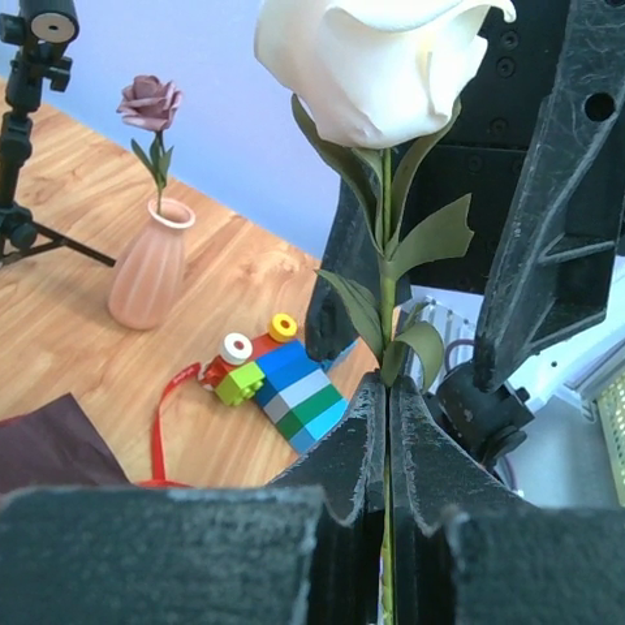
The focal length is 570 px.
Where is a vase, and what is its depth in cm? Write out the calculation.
Location: (147, 279)
Endpoints: (121, 257), (184, 271)
Span in pixels = sqrt((184 - 121)**2 + (271 - 257)**2) = 65 px
Real span ~ 5.4 cm
Depth = focal length * real span / span in pixels = 570 * 5.4 / 65 = 47.4 cm
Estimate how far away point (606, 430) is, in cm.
83.7
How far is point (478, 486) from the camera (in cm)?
7.7
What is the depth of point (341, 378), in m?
0.637
